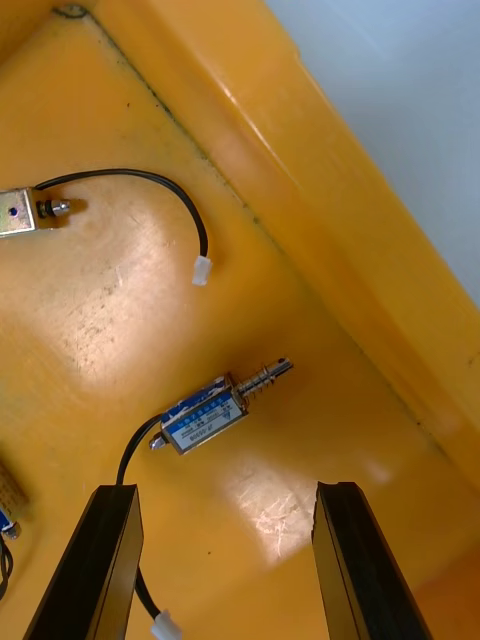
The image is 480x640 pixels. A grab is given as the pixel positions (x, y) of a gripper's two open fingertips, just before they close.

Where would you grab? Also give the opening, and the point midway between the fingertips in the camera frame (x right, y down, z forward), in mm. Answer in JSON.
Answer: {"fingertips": [[204, 351], [253, 428]], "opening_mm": 37, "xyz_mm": [0, 31, 152]}

